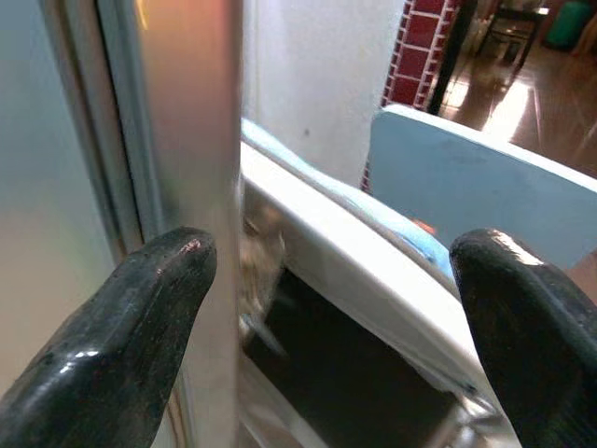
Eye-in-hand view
1. So how far away from us is point (563, 395) in this picture?
approx. 6.2 cm
2. need distance point (139, 359) to point (198, 278)
approx. 2.6 cm
3. distance camera point (202, 243)
approx. 9.1 cm
4. Tell me how far it is between point (559, 290) and point (565, 425).
approx. 2.2 cm
5. Can you tell how far point (559, 290) is from the camera?
approx. 6.7 cm
6. Tell me which of point (198, 278) and point (145, 371) is more distant from the lens.
point (198, 278)
7. Give the depth of point (139, 359) relative to the camera.
approx. 6.4 cm
8. 3.8 cm — is point (565, 425) closer than that to the camera? (yes/no)
no
